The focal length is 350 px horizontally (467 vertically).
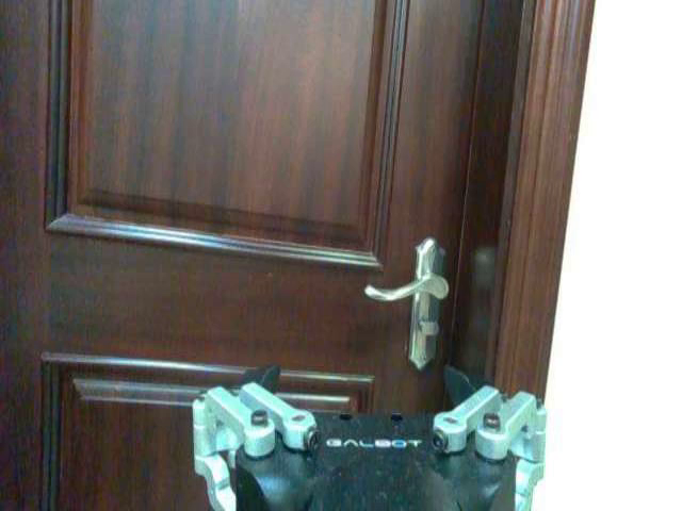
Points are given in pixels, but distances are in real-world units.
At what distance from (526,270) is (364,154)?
0.24 metres

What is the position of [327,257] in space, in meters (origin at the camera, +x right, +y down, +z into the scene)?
(-0.027, -0.002, 0.498)

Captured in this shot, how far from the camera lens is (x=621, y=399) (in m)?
0.48

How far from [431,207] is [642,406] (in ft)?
1.19

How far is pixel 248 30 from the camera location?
1.520ft

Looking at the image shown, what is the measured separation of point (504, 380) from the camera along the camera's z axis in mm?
429

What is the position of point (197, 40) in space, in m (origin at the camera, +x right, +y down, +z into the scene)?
(-0.197, -0.217, 0.455)

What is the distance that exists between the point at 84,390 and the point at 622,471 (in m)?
0.75

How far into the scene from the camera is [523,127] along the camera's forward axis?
41.9cm

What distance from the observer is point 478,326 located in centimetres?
46.6

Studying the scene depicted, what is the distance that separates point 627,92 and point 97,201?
699 mm

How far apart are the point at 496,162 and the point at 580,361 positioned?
23.3 centimetres

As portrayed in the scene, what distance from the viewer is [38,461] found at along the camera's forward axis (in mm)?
464

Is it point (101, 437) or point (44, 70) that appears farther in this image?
point (101, 437)

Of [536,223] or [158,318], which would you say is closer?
[536,223]

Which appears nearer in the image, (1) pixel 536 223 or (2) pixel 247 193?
(1) pixel 536 223

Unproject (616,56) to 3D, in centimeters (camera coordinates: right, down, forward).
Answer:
(34.6, -19.4, 44.1)

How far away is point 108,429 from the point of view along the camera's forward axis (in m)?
0.47

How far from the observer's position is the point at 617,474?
488mm

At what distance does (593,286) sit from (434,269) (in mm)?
207

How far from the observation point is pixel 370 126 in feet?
1.63
